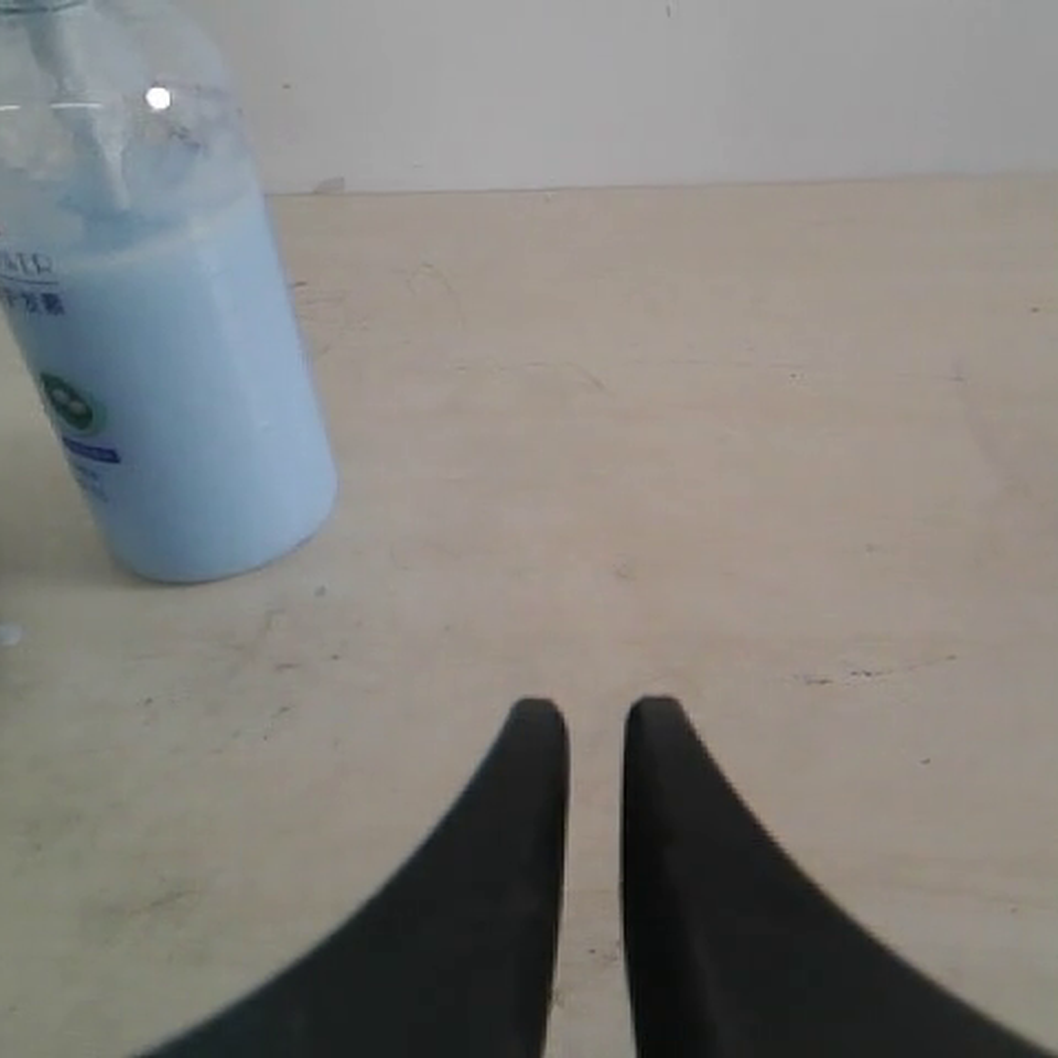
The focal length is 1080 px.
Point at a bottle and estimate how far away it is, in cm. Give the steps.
Pixel: (80, 131)
Endpoints: (13, 330), (268, 215)
Size in the image = √((268 − 13)² + (330 − 215)²) = 280 px
Actual size ≈ 8.5 cm
Depth = focal length × actual size ÷ size in the image = 1080 × 8.5 ÷ 280 = 32.8 cm
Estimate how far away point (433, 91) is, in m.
0.631
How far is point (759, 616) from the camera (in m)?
0.365
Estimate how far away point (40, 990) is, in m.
0.275
